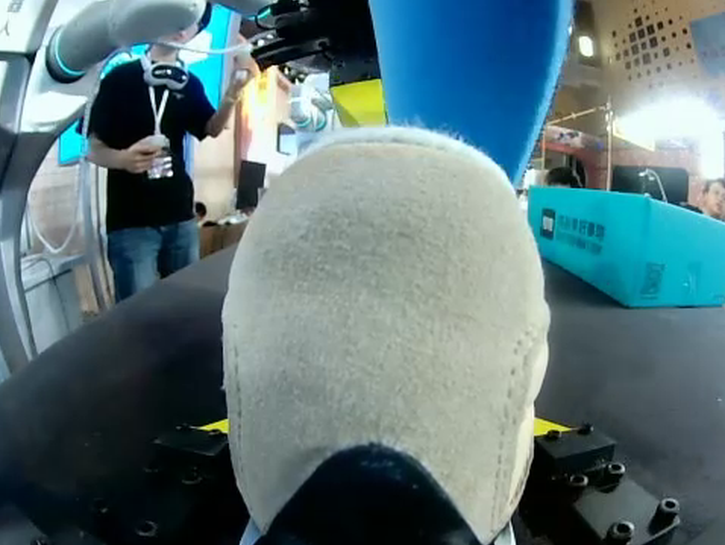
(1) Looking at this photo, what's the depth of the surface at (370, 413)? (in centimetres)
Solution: I'd say 4.8 cm.
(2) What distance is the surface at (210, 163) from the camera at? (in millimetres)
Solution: Close to 3528 mm.
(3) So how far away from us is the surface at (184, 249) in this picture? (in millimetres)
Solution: The camera is 1014 mm from the surface at (184, 249).
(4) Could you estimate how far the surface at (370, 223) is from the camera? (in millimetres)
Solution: Roughly 51 mm.
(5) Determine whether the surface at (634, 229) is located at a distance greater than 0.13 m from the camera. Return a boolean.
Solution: true
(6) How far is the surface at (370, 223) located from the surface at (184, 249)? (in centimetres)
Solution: About 115.8 cm.
